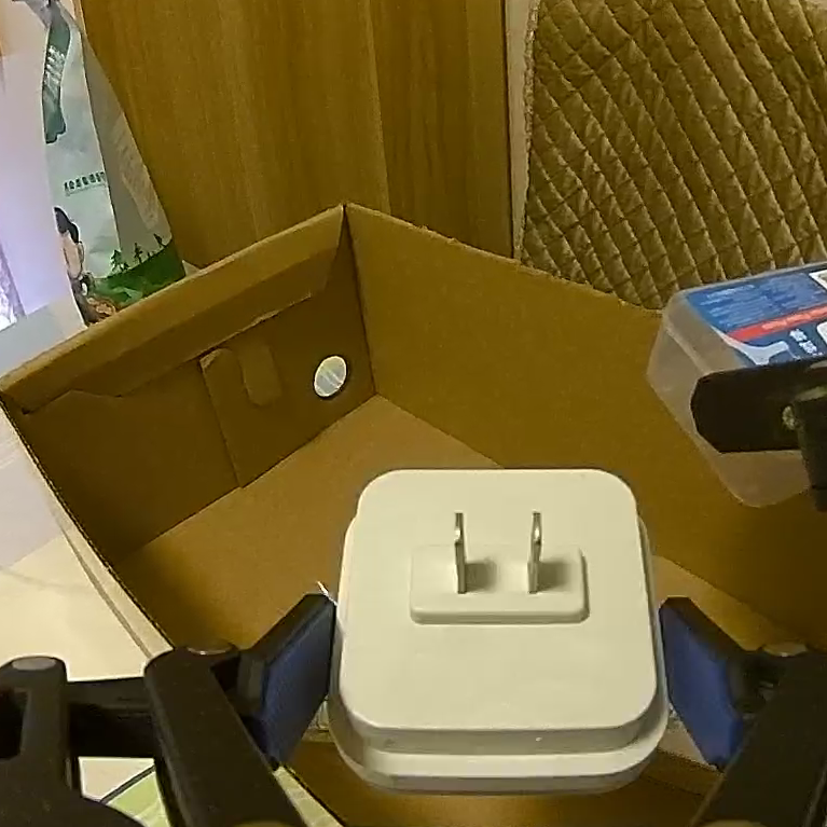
Measured across, the white power adapter seen at (497, 650) comes to 0.054 m.
